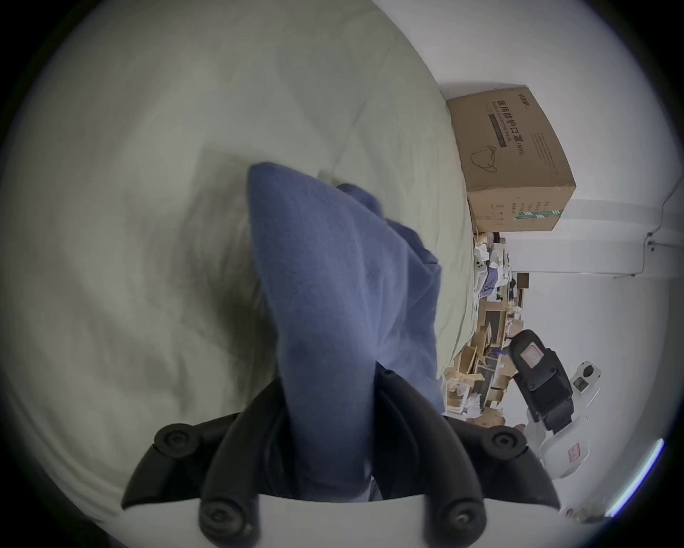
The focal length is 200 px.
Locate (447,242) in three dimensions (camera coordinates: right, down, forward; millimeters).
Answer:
(223, -69, 389)

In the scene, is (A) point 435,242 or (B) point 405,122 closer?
(B) point 405,122

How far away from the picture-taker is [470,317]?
702 mm

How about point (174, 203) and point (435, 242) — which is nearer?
point (174, 203)

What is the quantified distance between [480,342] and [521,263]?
1716 millimetres

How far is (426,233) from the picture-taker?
0.949 feet

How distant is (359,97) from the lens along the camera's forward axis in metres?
0.166

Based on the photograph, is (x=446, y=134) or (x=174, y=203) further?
(x=446, y=134)

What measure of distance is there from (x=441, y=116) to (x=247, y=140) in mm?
725

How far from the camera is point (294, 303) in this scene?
0.077m

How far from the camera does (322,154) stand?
0.137m

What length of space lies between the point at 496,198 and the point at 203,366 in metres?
0.966

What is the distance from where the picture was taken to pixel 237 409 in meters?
0.095

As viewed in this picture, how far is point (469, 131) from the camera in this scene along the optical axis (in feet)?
2.121

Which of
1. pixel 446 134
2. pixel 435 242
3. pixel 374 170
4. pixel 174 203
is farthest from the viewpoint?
pixel 446 134

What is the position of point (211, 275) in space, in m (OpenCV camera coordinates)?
(-0.066, 0.001, 0.088)

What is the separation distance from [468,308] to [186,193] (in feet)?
2.651

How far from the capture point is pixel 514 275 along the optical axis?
2158 mm

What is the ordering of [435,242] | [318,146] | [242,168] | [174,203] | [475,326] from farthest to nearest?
[475,326] → [435,242] → [318,146] → [242,168] → [174,203]

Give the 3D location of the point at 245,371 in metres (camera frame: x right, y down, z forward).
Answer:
(-0.057, 0.057, 0.102)

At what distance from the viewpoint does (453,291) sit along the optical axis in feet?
1.447

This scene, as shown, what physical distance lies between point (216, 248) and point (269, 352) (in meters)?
0.068

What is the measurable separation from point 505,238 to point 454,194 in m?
2.649
